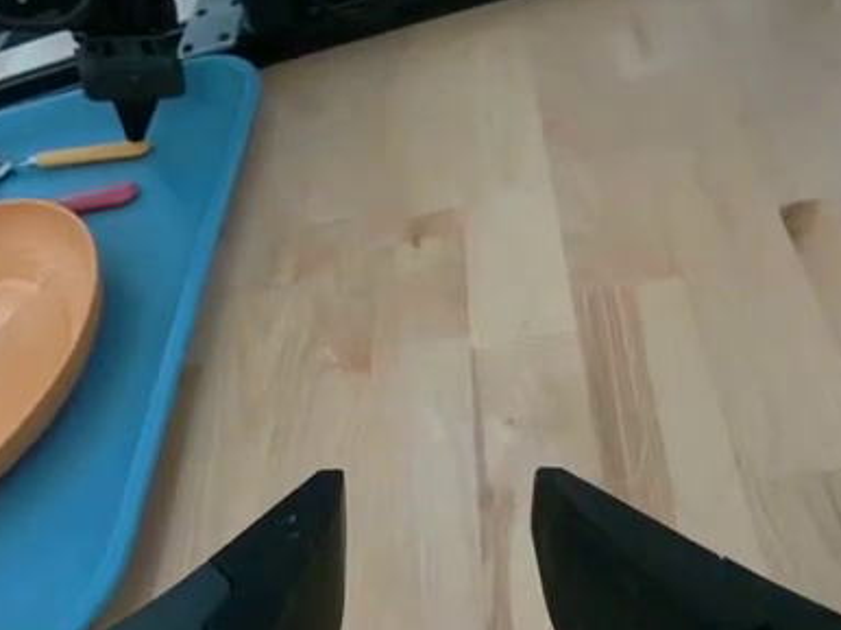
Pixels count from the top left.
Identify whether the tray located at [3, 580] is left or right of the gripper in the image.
left
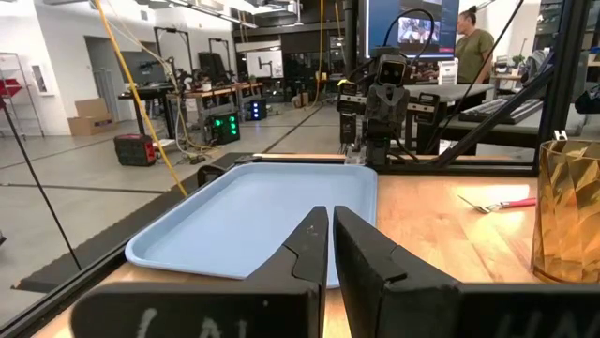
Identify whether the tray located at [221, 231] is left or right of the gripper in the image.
left
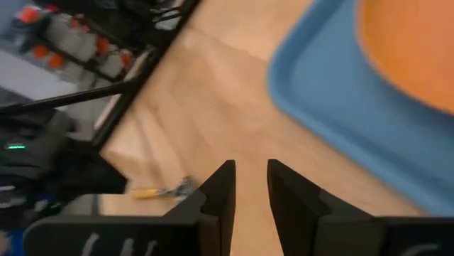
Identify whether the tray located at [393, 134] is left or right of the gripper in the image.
right
